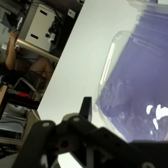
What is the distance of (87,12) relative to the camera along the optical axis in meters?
0.561

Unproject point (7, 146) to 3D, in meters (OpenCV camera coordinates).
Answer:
(-1.210, 1.002, 2.937)

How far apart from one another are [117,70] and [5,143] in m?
2.980

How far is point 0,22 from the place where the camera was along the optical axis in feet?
14.049

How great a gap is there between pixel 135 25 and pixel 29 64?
7.662ft

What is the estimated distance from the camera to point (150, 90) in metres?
0.223

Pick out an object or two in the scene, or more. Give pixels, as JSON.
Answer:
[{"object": "clear bowl", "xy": [166, 9]}, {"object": "transparent lid", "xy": [154, 77]}]

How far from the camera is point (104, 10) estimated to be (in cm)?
45.2

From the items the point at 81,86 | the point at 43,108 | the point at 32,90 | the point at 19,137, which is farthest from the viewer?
the point at 19,137

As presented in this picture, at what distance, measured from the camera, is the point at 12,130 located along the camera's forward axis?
371.8 centimetres

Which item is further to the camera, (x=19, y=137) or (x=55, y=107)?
(x=19, y=137)

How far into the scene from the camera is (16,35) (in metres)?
2.125

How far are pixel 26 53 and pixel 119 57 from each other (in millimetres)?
2324

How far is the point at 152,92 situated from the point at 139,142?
13.8cm

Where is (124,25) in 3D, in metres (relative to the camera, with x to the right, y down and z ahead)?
(0.081, -0.119, 0.339)

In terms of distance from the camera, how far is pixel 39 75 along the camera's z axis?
226.3 centimetres

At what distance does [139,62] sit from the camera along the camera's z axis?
26.3 cm

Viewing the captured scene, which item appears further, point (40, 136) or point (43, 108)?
point (43, 108)
